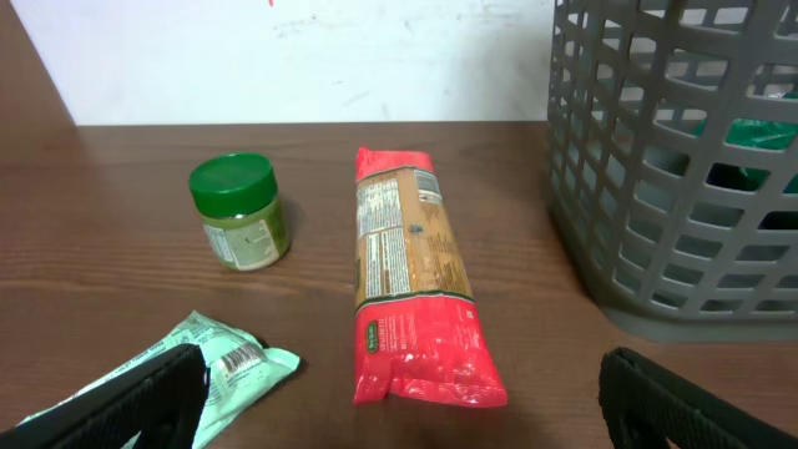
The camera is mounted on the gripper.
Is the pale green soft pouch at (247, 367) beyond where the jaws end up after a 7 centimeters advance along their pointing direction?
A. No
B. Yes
B
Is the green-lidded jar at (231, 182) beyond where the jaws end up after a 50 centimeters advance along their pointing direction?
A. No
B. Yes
A
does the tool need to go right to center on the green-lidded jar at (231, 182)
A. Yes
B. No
B
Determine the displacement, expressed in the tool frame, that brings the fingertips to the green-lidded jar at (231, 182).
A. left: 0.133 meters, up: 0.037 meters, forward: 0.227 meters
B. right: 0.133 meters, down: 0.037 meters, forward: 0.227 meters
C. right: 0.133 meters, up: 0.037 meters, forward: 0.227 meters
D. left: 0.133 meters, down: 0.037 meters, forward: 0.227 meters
D
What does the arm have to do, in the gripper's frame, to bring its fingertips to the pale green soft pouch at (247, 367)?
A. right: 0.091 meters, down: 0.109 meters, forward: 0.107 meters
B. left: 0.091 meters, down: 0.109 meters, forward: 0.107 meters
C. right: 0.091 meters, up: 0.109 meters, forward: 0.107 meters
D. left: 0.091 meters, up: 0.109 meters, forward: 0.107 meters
B
